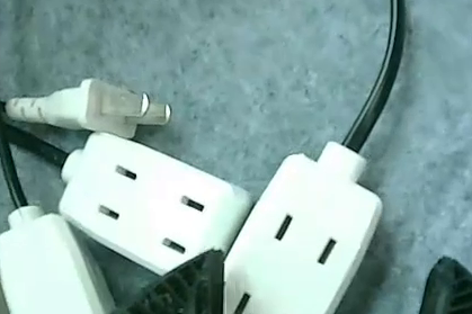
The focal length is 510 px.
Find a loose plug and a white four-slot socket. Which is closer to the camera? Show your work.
Loose plug: at (99, 106), depth ≈ 16.2 cm
White four-slot socket: at (303, 253), depth ≈ 14.2 cm
Comparison: 14.2 < 16.2
Answer: white four-slot socket
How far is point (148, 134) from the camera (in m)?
0.19
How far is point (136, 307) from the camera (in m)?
0.10
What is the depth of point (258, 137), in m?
0.18
